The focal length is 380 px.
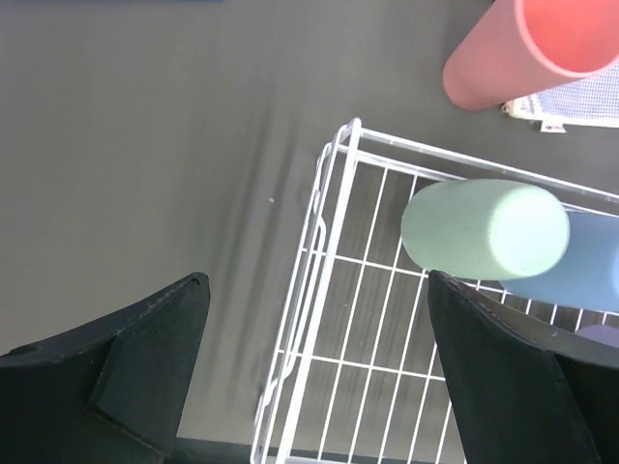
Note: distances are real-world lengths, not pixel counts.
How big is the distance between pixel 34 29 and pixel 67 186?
13.2 centimetres

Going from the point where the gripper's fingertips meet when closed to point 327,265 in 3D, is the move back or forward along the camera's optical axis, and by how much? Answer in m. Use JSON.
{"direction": "forward", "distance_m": 0.059}

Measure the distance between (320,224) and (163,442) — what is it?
0.752 ft

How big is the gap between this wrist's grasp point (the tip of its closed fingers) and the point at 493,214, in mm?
122

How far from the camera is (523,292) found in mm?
309

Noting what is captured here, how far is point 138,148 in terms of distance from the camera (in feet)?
1.069

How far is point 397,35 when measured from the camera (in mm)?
353

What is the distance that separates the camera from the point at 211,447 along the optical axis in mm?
344

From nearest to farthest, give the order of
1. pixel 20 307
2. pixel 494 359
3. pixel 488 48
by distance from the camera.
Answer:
pixel 494 359 < pixel 488 48 < pixel 20 307

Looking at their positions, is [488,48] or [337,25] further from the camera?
[337,25]

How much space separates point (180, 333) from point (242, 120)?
25.5 cm

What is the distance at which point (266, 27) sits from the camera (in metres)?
0.337

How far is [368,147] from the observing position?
1.159 feet

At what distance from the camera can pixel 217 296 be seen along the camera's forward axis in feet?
1.112

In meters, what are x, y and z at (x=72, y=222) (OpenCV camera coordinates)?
(-0.208, -0.008, 0.320)

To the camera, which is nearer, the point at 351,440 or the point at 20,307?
the point at 20,307

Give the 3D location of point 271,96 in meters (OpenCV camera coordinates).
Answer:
(-0.039, -0.123, 0.339)

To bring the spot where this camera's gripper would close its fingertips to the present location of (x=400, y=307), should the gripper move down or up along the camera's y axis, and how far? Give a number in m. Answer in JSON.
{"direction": "down", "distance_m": 0.053}

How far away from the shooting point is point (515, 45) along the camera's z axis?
245 mm

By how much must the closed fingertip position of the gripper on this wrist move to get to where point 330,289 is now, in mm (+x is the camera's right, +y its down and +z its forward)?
(14, 34, 203)

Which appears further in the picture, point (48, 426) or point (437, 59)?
point (437, 59)

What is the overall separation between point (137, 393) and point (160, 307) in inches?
0.90

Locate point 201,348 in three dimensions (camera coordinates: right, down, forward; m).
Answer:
(-0.101, 0.104, 0.339)

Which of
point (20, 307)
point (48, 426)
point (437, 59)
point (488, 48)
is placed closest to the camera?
point (48, 426)

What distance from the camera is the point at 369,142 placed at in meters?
0.353

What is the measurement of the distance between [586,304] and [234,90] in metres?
0.320

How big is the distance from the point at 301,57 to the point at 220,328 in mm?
256
